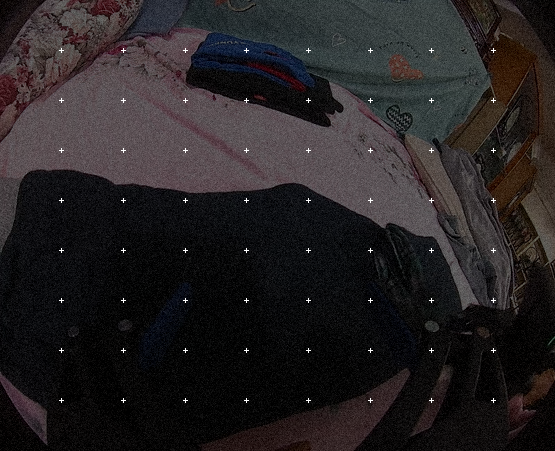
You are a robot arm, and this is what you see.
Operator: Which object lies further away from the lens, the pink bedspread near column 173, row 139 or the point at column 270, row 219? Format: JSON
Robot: {"answer": "pink bedspread near column 173, row 139"}
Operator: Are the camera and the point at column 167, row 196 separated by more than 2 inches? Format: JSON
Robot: {"answer": true}
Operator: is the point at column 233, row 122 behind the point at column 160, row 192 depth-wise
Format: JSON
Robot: {"answer": true}
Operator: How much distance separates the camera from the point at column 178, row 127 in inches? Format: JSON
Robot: {"answer_in": 8.1}
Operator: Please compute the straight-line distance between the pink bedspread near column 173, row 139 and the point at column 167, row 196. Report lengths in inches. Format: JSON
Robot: {"answer_in": 3.8}
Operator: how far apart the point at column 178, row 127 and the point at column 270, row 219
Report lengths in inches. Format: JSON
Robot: {"answer_in": 6.1}
